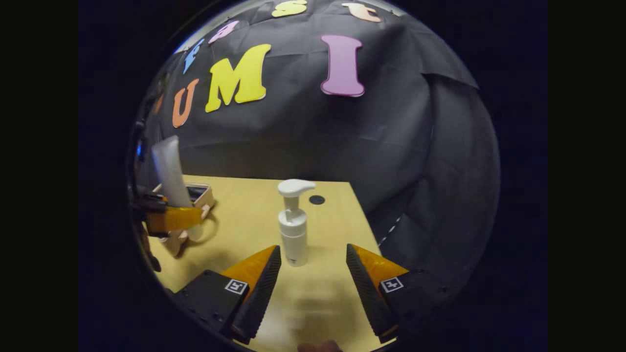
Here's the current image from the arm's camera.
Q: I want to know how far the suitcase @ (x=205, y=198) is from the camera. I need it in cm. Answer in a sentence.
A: The range from the camera to the suitcase @ (x=205, y=198) is 43 cm.
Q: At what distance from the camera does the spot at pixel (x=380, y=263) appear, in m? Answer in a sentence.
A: The camera sees the spot at pixel (x=380, y=263) at a depth of 0.10 m.
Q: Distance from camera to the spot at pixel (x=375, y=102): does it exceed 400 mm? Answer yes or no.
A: yes
